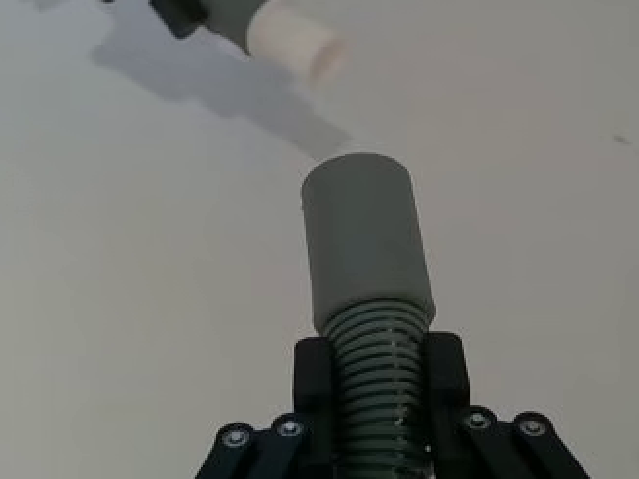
<question>What's the camera's distance to the spot at pixel <129, 326>? Give it in centimeters.</question>
<answer>28.8 centimeters</answer>
<question>What's the camera's distance to the spot at pixel <515, 256>? Give it in centimeters.</question>
<answer>30.6 centimeters</answer>
<question>What's the camera's distance to the spot at pixel <57, 108>? Give it in centimeters.</question>
<answer>35.8 centimeters</answer>
<question>What's the camera's distance to the spot at pixel <145, 400>? Give it in centimeters.</question>
<answer>26.8 centimeters</answer>
